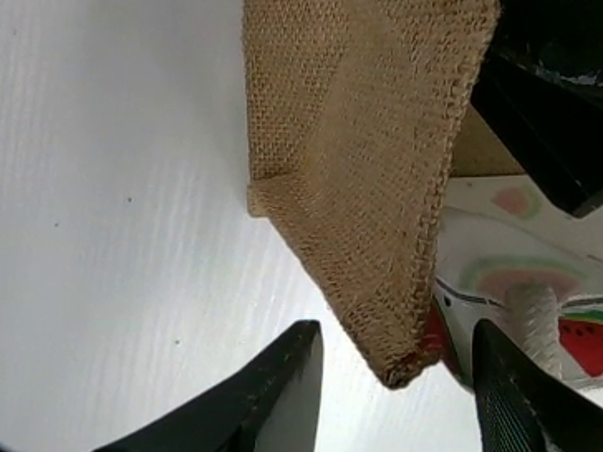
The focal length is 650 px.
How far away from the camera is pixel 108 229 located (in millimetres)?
262

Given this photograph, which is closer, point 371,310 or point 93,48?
point 371,310

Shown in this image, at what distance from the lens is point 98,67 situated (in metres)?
0.249

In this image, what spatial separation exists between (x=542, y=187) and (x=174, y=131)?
149 millimetres

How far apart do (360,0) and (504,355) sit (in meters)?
0.098

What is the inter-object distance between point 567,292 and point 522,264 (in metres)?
0.016

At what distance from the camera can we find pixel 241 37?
0.255 meters

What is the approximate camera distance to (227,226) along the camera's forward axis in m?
0.270

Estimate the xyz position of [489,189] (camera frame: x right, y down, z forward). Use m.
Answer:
(0.074, -0.014, 0.249)

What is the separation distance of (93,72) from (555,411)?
0.213 m

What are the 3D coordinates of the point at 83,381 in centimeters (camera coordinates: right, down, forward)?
(-8.8, 6.4, 27.3)

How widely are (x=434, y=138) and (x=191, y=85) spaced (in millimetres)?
147

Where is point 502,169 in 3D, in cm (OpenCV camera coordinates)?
(8.5, -2.4, 26.5)

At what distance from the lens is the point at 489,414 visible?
117 millimetres

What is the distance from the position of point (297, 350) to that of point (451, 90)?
0.060 m

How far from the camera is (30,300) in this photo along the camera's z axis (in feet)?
0.862

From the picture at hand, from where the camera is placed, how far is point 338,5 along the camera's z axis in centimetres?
18.5

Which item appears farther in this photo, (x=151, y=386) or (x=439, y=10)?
(x=151, y=386)

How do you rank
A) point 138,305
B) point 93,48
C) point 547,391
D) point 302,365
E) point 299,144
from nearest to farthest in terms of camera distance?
1. point 547,391
2. point 302,365
3. point 299,144
4. point 93,48
5. point 138,305

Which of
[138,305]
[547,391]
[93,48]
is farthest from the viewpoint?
[138,305]

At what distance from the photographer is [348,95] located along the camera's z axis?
7.09 inches

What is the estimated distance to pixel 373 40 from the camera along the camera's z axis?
16.2 cm

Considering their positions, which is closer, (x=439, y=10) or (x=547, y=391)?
(x=547, y=391)
